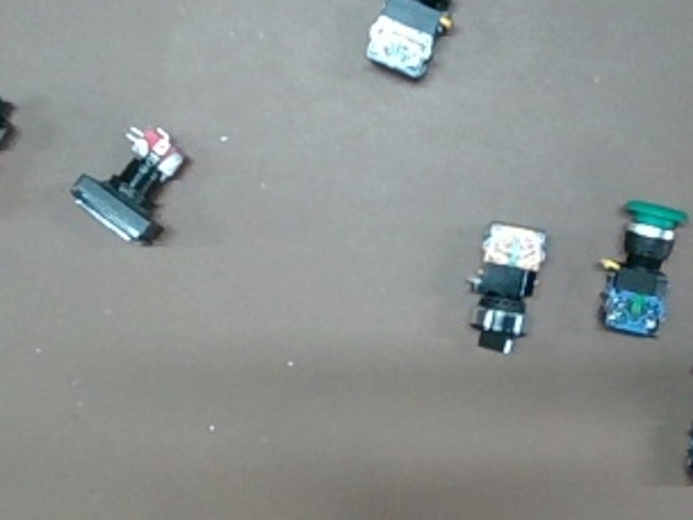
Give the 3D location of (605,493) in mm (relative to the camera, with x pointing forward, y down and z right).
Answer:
(550, 152, 168)

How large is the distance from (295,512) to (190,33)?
1.010ft

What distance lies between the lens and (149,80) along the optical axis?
0.563 metres

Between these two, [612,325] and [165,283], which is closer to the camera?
[612,325]

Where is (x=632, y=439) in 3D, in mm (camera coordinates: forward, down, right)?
(546, 115, 184)

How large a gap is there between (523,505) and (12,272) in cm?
35.9

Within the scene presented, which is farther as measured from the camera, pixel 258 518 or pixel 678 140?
pixel 258 518

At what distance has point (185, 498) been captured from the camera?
0.579 m

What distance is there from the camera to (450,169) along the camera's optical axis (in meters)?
0.548

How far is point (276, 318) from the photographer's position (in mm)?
565

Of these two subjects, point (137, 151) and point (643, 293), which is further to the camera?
point (137, 151)

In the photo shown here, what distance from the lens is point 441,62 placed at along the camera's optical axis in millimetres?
544

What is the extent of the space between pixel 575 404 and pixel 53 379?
13.25 inches

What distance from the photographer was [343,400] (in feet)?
1.850

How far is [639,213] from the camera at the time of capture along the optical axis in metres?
0.521

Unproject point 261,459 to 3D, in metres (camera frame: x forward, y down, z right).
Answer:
(0.572, 0.130, -0.055)

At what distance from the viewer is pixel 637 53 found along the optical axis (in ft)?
1.745

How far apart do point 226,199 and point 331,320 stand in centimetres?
9.9

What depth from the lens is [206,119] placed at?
1.841ft

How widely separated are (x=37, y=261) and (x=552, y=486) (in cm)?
35.9

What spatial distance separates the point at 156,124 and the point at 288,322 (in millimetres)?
146
